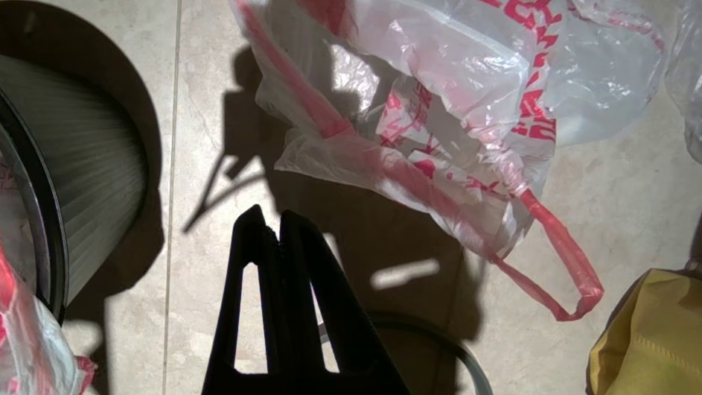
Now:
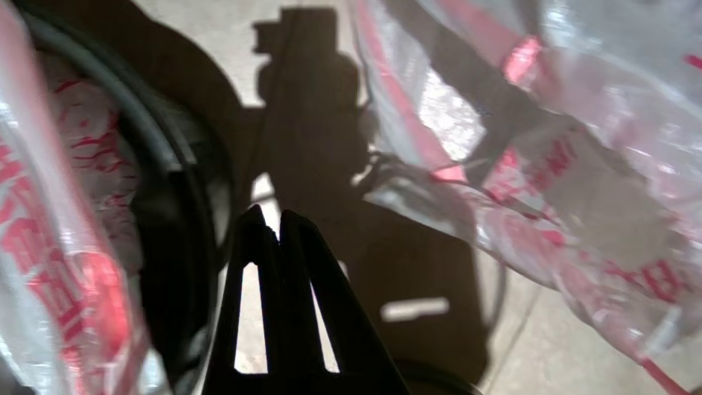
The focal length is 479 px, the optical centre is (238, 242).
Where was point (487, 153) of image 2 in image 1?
[382, 99]
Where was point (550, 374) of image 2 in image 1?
[500, 294]
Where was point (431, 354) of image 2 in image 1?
[383, 299]
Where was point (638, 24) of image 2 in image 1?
out of view
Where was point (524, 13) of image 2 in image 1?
out of view
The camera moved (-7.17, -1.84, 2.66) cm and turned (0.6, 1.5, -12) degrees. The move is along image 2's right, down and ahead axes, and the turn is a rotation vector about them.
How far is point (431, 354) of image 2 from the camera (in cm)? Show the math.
Match in image 1: (383, 299)
Lens distortion: small
Corrected for the turn = (383, 299) rotated by (-0.6, -1.5, 12) degrees = (354, 331)
Parallax in x = 354 − 431 = -77 px
Pixels from centre = 354 − 238 = 116 px
Depth = (focal length × move right − pixels from centre × move ahead) / parallax = (479 × (-7.17) − 116 × 2.66) / (-77) = (-3434.43 − 308.56) / (-77) = -3742.99 / (-77) = 48.6 cm
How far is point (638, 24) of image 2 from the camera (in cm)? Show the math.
Match in image 1: out of view, so can't triangulate
Depth ≈ 20.6 cm
